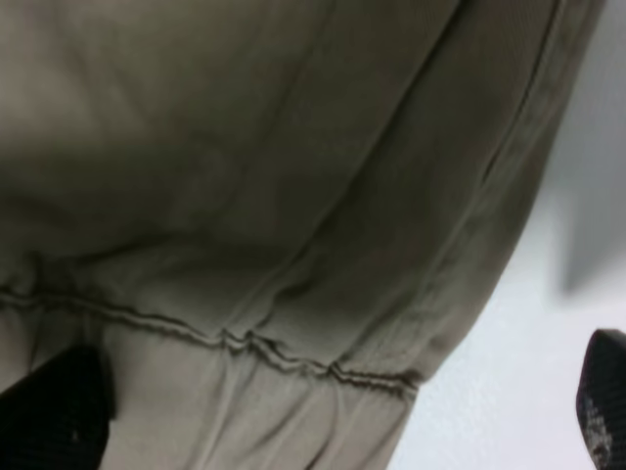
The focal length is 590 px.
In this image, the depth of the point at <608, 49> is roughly twelve centimetres.
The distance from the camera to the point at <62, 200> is twelve centimetres.
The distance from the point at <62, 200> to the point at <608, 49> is eleven centimetres.
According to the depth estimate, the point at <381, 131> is twelve centimetres from the camera.
